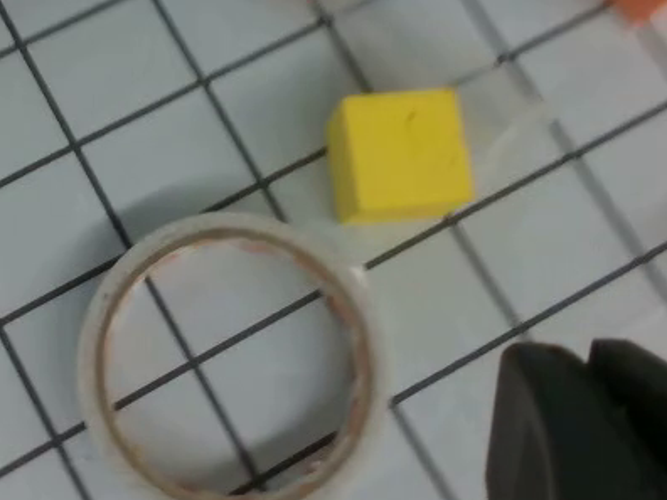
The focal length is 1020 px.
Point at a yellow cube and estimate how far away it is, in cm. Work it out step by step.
Location: (396, 143)
Opposite edges: (328, 161), (466, 150)
Apparent size = √((466 - 328)² + (161 - 150)²) = 138 px
Physical size ≈ 4.3 cm
Distance from the camera = focal length × physical size / apparent size = 1020 × 4.3 / 138 = 31.8 cm
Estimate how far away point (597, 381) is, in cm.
10.1
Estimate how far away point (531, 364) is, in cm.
10.7
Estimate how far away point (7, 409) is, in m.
0.32
